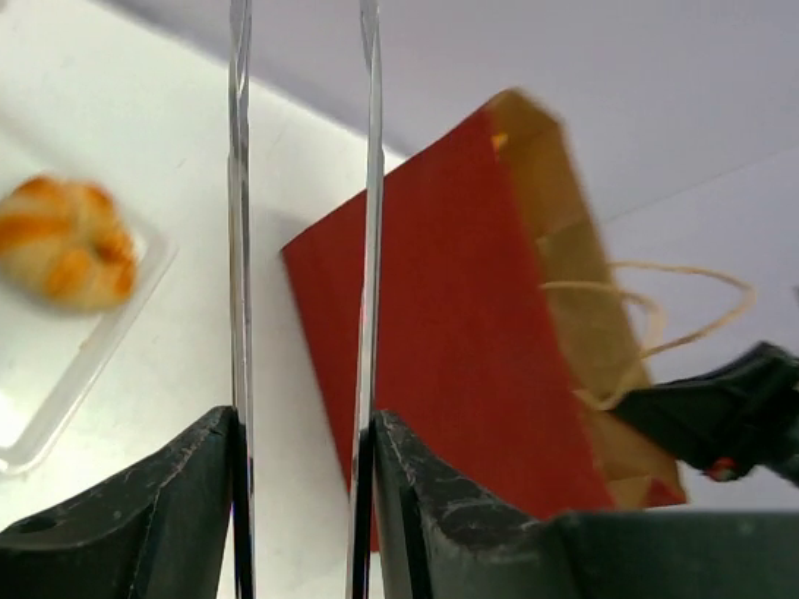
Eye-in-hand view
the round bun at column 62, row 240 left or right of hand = left
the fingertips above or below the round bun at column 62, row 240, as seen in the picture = below
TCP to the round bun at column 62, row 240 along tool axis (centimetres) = 23
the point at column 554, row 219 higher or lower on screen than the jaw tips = higher
